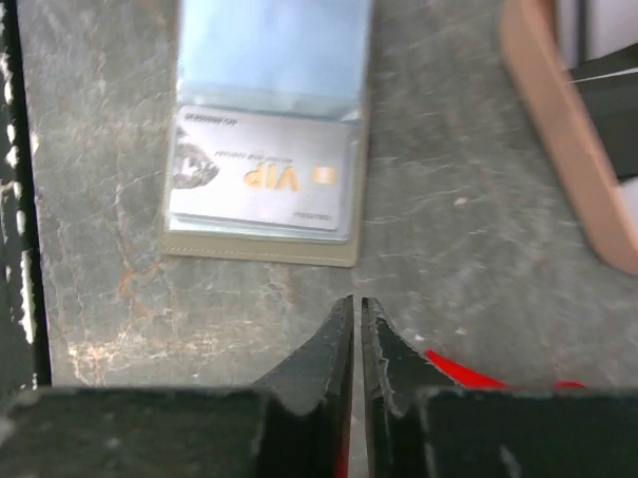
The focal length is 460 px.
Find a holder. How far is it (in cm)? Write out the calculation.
Pixel: (265, 248)
Endpoints: (174, 120), (367, 134)
Span in pixels = √((367 − 174)² + (134 − 120)²) = 194 px
True span ≈ 10.0 cm
Distance = focal length × true span ÷ span in pixels = 460 × 10.0 ÷ 194 = 23.7 cm
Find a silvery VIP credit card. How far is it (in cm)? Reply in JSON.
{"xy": [259, 179], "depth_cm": 23.3}
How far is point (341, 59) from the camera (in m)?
0.24
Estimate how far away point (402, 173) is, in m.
0.25
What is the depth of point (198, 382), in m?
0.24
